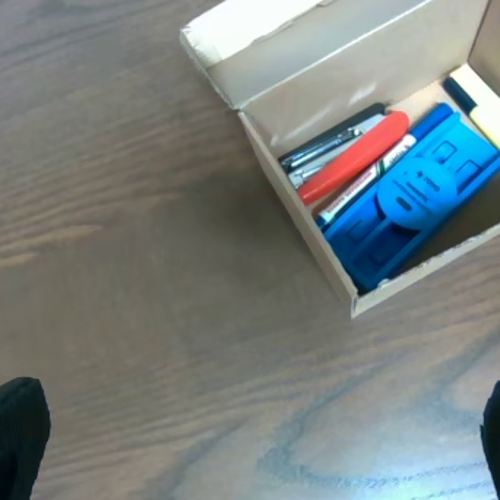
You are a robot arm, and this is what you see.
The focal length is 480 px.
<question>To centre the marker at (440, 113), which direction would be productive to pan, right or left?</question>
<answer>Right</answer>
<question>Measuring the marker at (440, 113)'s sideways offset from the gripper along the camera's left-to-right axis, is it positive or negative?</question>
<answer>Positive</answer>
